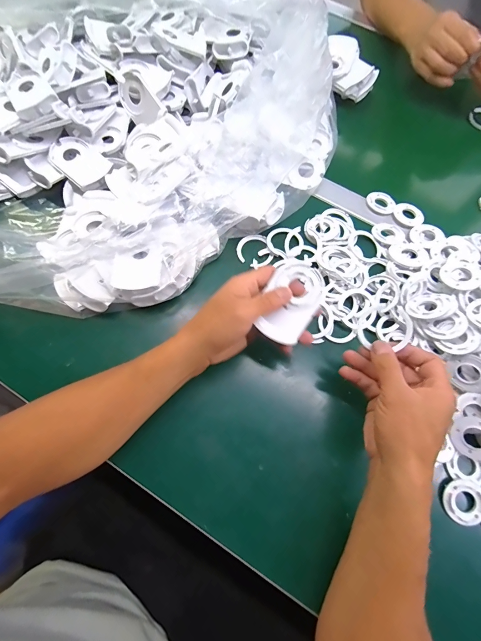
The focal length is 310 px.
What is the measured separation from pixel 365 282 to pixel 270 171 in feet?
0.649

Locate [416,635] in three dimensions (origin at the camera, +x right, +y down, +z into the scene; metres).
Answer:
(0.135, 0.243, 0.235)

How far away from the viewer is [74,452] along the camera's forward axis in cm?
28.4

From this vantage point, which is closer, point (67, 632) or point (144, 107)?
point (67, 632)

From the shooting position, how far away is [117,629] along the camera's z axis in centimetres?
31.0

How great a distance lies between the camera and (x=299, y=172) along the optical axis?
0.457 meters

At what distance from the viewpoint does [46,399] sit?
0.295 meters

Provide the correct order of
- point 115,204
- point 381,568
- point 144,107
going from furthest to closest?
point 144,107 → point 115,204 → point 381,568

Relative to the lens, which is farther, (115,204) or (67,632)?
(115,204)

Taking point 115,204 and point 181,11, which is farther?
point 181,11

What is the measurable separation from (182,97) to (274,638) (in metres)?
0.748

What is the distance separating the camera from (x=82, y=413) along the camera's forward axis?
0.288m

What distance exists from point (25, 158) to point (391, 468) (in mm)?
570

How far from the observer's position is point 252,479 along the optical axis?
331 millimetres

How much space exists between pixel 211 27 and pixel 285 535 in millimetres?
737

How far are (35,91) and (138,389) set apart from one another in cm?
46.9

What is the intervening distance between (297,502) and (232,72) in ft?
1.978

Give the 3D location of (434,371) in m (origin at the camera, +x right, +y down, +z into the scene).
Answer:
(0.185, 0.048, 0.291)

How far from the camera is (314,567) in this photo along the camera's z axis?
0.977 ft

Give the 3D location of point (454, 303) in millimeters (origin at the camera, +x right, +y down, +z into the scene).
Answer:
(253, -20, 361)

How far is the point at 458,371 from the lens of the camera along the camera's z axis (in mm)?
362

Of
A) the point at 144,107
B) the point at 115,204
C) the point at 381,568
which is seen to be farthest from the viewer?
the point at 144,107

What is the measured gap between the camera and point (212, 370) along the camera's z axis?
352mm
